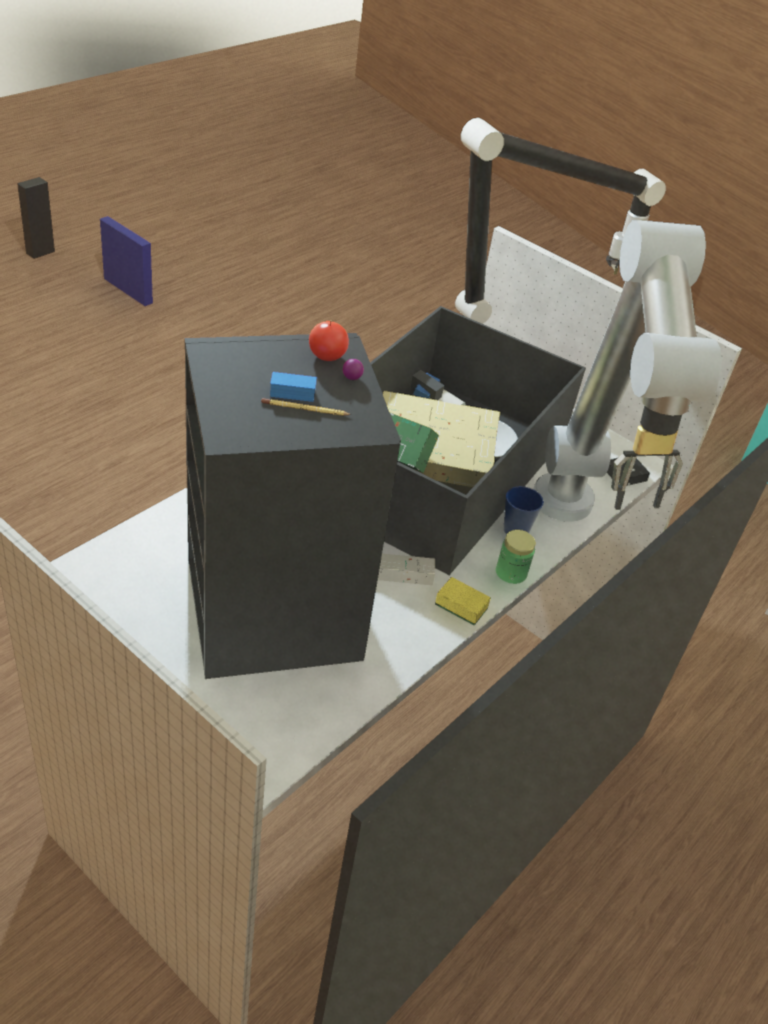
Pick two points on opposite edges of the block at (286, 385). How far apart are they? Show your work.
Real size ≈ 6.9 cm
Opposite edges: (271, 384), (314, 389)
Size in the image = √((314 - 271)² + (389 - 384)²) = 43 px
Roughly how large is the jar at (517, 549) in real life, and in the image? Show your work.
Real size ≈ 11.3 cm
Opposite edges: (508, 582), (523, 531)
Size in the image = √((523 - 508)² + (582 - 531)²) = 53 px
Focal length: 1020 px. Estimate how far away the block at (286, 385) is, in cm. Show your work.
Distance from the camera = focal length × real size / size in the image = 1020 × 6.9 / 43 = 163.7 cm
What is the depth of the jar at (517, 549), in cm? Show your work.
Distance from the camera = focal length × real size / size in the image = 1020 × 11.3 / 53 = 217.5 cm
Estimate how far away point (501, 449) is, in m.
2.50
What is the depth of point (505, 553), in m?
2.13
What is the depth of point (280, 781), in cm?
175.3
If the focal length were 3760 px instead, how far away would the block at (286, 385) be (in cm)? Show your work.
Distance from the camera = focal length × real size / size in the image = 3760 × 6.9 / 43 = 603.3 cm
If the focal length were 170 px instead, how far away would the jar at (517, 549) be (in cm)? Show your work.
Distance from the camera = focal length × real size / size in the image = 170 × 11.3 / 53 = 36.2 cm
